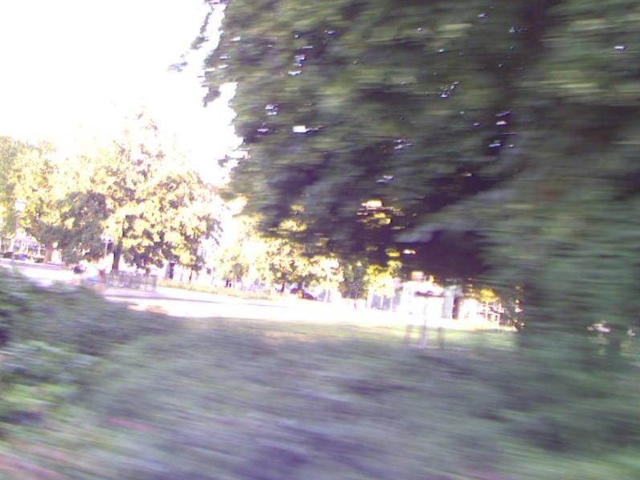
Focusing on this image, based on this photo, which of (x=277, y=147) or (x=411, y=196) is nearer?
(x=411, y=196)

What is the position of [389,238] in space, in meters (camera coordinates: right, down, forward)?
(0.91, 0.00, 11.46)

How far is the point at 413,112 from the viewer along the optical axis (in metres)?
5.38

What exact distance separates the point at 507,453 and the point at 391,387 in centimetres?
127

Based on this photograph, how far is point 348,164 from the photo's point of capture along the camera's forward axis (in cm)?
770

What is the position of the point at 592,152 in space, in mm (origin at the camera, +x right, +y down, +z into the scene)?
(1596, -500, 5223)

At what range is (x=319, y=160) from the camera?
7.89 meters

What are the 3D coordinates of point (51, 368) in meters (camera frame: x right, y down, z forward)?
(-1.60, 0.74, 4.53)

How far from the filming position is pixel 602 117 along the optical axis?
205 inches

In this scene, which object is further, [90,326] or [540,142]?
[540,142]

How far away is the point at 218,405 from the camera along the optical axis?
3.96 meters

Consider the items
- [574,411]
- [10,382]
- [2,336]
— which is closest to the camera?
[574,411]

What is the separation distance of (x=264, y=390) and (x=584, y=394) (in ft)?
5.32

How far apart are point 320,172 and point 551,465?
5.43m

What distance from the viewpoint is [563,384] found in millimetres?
3833

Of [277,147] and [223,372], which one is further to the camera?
[277,147]

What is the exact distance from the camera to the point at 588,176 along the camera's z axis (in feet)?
16.8

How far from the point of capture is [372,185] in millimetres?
7586

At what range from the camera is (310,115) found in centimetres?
808

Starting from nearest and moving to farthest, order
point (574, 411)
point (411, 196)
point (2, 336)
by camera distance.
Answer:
point (574, 411) → point (2, 336) → point (411, 196)

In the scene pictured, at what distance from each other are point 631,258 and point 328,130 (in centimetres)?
406

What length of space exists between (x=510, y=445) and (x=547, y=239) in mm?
1500

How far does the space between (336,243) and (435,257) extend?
1348mm
